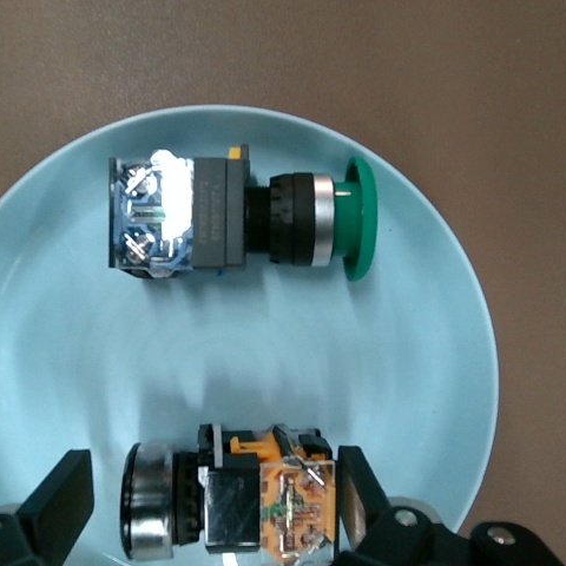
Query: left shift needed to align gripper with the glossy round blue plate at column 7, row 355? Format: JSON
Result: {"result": true}
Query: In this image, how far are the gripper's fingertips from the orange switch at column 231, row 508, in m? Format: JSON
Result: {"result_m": 0.028}
